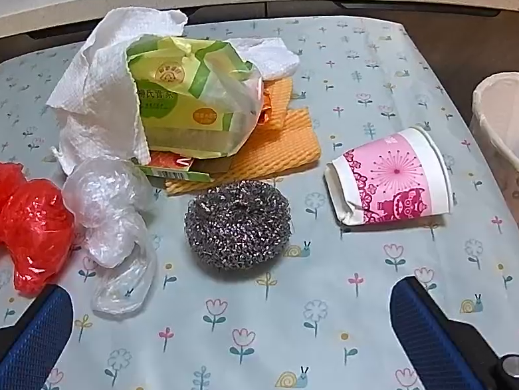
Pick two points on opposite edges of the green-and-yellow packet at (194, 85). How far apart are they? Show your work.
True size ~ 9.5 cm
Edges: (194, 39), (194, 158)
Size in the image = 158 - 39 = 119 px
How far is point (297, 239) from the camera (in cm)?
30.5
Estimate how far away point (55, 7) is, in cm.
59.0
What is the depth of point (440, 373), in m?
0.077
